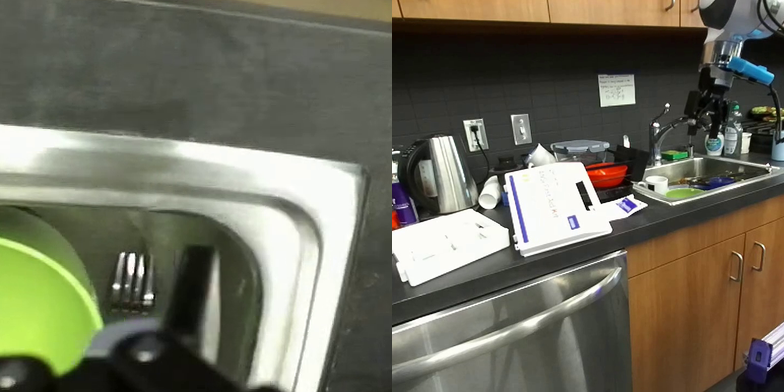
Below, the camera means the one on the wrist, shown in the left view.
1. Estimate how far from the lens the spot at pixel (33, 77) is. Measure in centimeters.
Approx. 31.2 centimeters.
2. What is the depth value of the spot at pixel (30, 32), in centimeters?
Approx. 30.5 centimeters.
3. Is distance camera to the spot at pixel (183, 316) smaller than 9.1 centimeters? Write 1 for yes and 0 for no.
0
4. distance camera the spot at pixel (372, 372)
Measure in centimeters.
Approx. 39.6 centimeters.
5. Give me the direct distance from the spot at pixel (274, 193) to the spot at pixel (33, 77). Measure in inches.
Approx. 4.6 inches.
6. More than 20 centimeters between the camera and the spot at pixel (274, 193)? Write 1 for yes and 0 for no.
1
